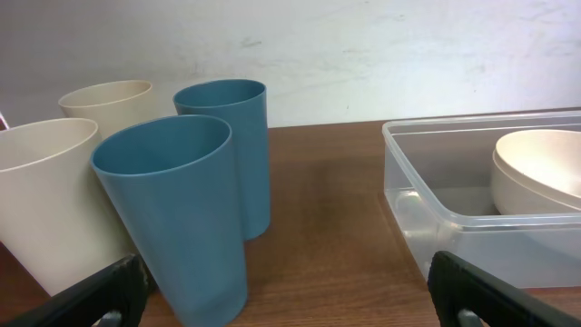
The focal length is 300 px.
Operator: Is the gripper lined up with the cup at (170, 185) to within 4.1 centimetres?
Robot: No.
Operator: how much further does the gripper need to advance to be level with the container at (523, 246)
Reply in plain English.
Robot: The remaining forward travel before the fingers are even with the container at (523, 246) is 10.8 centimetres.
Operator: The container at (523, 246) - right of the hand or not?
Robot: Yes.
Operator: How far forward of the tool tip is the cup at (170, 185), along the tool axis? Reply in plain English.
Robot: Moving straight along its axis, the tool tip reaches the level of the cup at (170, 185) after 7.7 centimetres.
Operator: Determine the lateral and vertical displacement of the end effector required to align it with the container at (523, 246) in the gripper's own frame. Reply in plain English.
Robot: To center the container at (523, 246) on the tool axis, the gripper moves 18.4 centimetres to the right and 8.8 centimetres down.
